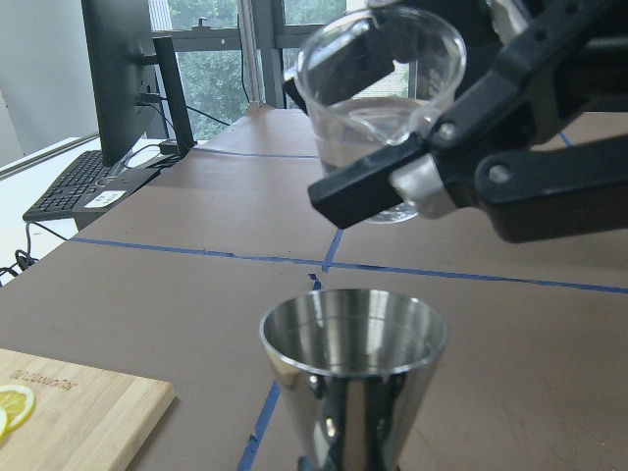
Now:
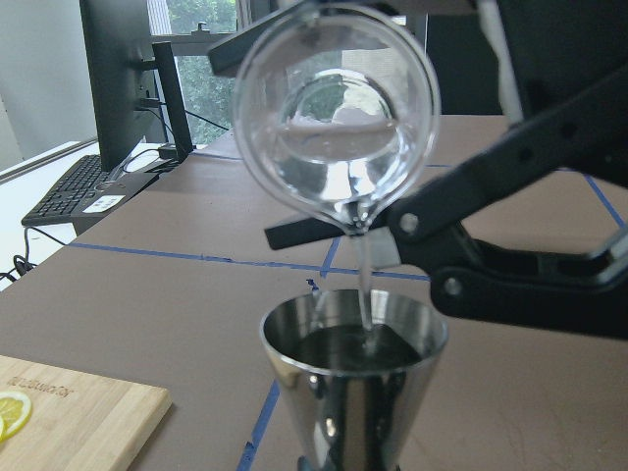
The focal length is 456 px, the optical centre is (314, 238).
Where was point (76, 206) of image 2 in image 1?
[77, 201]
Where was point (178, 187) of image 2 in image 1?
[179, 183]
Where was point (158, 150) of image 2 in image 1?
[159, 146]
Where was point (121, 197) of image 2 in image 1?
[122, 192]
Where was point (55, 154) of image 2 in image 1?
[56, 150]
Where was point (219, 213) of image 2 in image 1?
[221, 208]
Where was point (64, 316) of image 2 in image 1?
[66, 310]
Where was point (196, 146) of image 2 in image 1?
[197, 142]
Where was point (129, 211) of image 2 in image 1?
[130, 206]
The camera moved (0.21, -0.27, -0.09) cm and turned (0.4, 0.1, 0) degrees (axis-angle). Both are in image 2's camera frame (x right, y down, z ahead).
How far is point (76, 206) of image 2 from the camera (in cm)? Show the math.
Match in image 1: (77, 201)
Lens distortion: small
With the camera's turn undone = (77, 201) rotated by (-0.4, -0.1, 0) degrees = (76, 204)
Disparity in y = 204 - 206 = -2 px, too small to triangulate
Depth by eye: about 102.7 cm
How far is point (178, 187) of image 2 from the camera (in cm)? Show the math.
Match in image 1: (179, 183)
Lens distortion: small
With the camera's turn undone = (179, 183) rotated by (-0.4, -0.1, 0) degrees = (178, 186)
Disparity in y = 186 - 187 = -1 px, too small to triangulate
Depth by eye: about 86.7 cm
